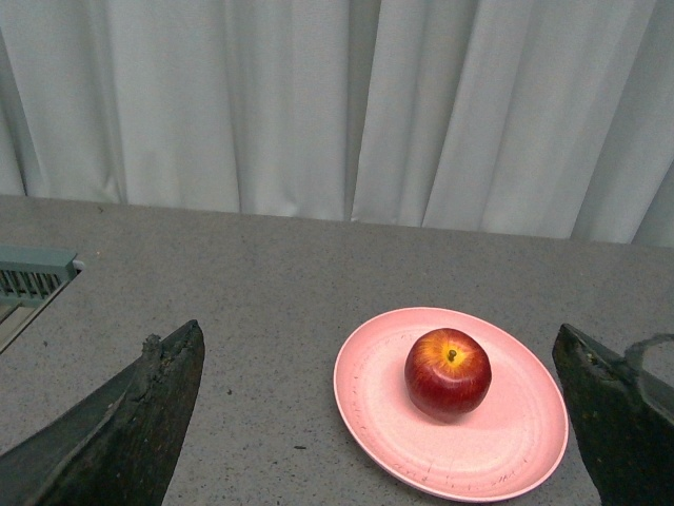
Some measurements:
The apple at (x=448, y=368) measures 7.6 cm across.
